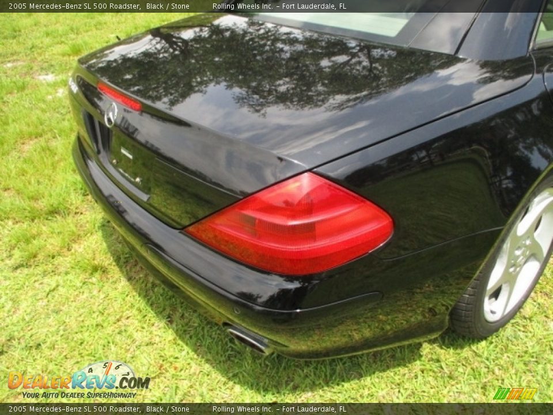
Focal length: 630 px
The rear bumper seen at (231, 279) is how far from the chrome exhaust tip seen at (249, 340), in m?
0.22
